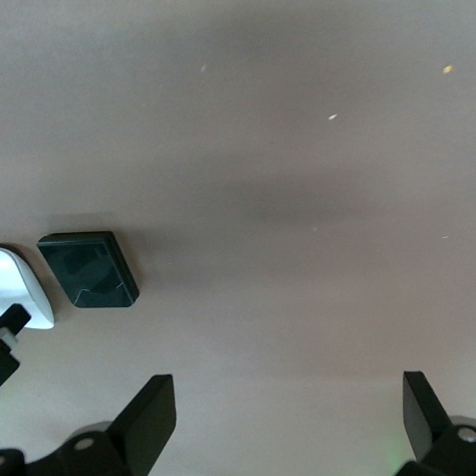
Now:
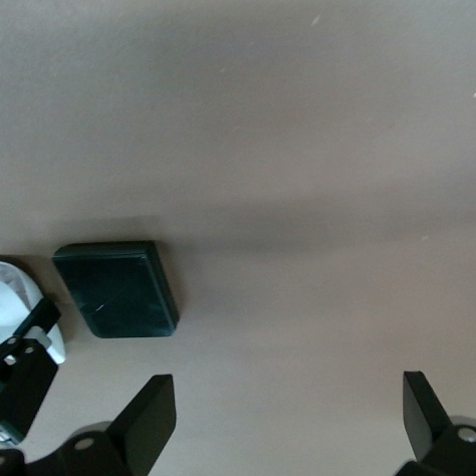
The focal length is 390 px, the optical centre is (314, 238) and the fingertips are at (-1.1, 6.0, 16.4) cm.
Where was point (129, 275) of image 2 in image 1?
[94, 258]
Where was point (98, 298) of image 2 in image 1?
[74, 278]
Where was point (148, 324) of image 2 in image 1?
[112, 297]
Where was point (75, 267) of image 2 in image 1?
[55, 252]
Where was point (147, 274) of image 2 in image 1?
[107, 258]
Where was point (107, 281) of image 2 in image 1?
[79, 263]
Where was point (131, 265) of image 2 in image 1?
[94, 250]
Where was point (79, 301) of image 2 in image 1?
[61, 280]
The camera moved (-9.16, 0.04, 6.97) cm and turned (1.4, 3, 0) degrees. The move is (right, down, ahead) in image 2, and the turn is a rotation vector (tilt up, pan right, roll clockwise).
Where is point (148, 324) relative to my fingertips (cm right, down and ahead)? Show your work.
Same point in image 1: (112, 297)
Lens distortion: small
Without the rotation = (112, 297) rotated by (-1.4, -3, 0) degrees = (84, 309)
Shift in x = 84 - 148 = -64 px
Pixels from centre = 84 - 314 = -230 px
Depth = (focal length × move right - pixels from centre × move ahead) / shift = (390 × (-9.16) - (-230) × 6.97) / (-64) = (-3572.4 - (-1603.1)) / (-64) = -1969.3 / (-64) = 30.8 cm
Right of the camera ≈ -13.3 cm
Down from the camera ≈ 6.9 cm
Offset = (right, down, depth) - fingertips = (-13.3, 6.9, 30.8) - (-1.1, 6.0, 16.4) = (-12.2, 0.9, 14.4) cm
If I closed now, would that point be between the fingertips? no
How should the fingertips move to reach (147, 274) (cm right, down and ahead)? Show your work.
Same point in image 1: (107, 258)
Lens distortion: small
Without the rotation = (107, 258) rotated by (-1.4, -3, 0) degrees = (80, 268)
Shift in x = 80 - 147 = -67 px
Pixels from centre = 80 - 314 = -234 px
Depth = (focal length × move right - pixels from centre × move ahead) / shift = (390 × (-9.16) - (-234) × 6.97) / (-67) = (-3572.4 - (-1630.98)) / (-67) = -1941.42 / (-67) = 29.0 cm
Right of the camera ≈ -12.6 cm
Down from the camera ≈ 2.7 cm
Offset = (right, down, depth) - fingertips = (-12.6, 2.7, 29.0) - (-1.1, 6.0, 16.4) = (-11.5, -3.3, 12.6) cm
If I closed now, would that point be between the fingertips? no
